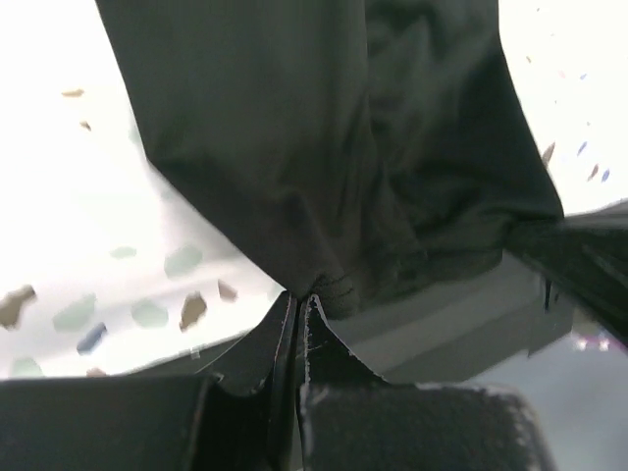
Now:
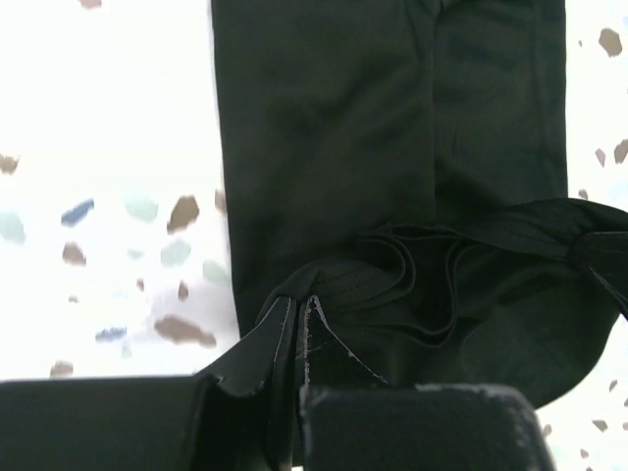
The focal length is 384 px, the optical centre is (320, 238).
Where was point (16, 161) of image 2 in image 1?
out of view
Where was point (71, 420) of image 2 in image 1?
on the gripper
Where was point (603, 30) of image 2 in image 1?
out of view
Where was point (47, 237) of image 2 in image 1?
out of view
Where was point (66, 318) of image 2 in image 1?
out of view
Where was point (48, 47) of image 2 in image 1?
out of view
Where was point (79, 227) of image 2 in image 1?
out of view
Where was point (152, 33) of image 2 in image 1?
out of view
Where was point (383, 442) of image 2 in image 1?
on the gripper
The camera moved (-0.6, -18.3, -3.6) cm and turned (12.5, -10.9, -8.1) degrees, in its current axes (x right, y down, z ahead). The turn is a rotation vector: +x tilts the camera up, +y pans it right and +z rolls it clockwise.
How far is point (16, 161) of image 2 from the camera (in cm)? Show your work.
Same point in image 1: out of view, so can't triangulate
Estimated depth ≈ 16.5 cm
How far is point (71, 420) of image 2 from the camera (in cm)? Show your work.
Same point in image 1: it moves with the camera, so can't triangulate
Estimated depth ≈ 3.1 cm
